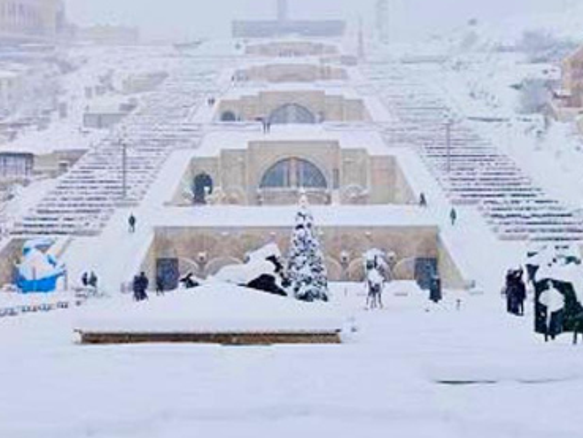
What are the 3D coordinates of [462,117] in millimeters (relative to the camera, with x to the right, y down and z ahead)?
(11187, -6631, 74793)

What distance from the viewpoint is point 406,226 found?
45831 mm

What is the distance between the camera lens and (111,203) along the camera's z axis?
50258 mm

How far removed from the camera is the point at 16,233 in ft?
152

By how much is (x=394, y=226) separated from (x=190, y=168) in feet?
53.8

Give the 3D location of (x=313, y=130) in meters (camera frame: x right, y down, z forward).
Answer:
(1.26, -5.06, 64.89)

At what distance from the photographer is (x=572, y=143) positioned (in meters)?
74.2

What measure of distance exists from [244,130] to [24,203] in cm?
1482

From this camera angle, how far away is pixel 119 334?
17.9 metres

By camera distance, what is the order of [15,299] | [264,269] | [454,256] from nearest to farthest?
[264,269] → [15,299] → [454,256]

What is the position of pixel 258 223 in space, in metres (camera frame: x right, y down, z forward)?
(-1.33, 0.19, 45.24)

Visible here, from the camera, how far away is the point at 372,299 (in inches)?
1254

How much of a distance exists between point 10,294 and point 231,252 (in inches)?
456

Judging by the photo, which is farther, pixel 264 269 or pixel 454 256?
pixel 454 256

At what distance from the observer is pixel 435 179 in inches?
2145

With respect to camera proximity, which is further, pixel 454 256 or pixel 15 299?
pixel 454 256

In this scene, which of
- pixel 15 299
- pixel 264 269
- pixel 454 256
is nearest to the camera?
pixel 264 269

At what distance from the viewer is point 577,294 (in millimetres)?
15923

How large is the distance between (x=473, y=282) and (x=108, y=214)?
16623mm

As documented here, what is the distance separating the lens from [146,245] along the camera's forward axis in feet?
143

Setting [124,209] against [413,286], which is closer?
[413,286]

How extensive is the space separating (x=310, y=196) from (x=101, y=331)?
149 feet

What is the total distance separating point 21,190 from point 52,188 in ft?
31.9
